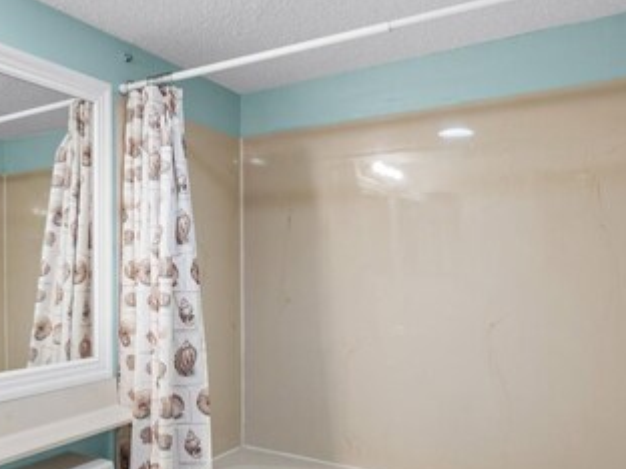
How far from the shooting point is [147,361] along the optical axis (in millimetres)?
1901

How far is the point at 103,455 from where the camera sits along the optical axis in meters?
1.91

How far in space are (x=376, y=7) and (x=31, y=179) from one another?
4.40ft

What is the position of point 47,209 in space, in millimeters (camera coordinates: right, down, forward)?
(-935, -93, 1811)

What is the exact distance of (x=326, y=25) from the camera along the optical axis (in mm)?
2210

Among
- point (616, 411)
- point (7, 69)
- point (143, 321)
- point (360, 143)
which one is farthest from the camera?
point (360, 143)

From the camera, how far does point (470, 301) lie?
2.46m

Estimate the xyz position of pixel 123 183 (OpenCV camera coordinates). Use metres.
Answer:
(-0.73, -0.20, 2.04)

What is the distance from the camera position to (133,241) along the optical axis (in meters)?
1.97

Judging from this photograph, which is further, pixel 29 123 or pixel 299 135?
pixel 299 135

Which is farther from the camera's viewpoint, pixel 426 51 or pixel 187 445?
pixel 426 51

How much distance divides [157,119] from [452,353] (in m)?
1.55

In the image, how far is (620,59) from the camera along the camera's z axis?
2325 millimetres

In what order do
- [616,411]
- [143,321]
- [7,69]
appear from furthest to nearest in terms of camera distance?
[616,411]
[143,321]
[7,69]

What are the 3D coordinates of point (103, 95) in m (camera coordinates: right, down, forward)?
(-0.79, -0.52, 2.00)

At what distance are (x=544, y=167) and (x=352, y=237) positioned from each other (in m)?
0.79

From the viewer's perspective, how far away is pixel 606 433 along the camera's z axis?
2.26 meters

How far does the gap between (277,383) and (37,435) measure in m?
1.41

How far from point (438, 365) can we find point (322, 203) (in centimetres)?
90

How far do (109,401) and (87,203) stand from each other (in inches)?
29.5

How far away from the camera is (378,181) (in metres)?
2.64

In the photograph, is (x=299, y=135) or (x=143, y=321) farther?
(x=299, y=135)

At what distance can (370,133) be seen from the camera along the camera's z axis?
2.67m
